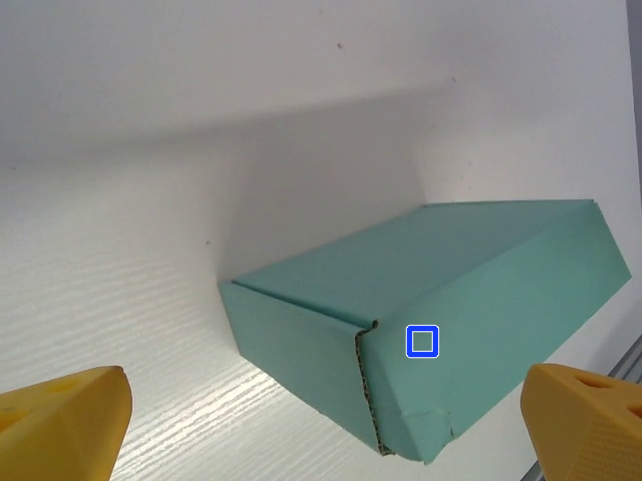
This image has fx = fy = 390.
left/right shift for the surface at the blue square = 2.8 cm to the right
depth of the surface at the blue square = 11.3 cm
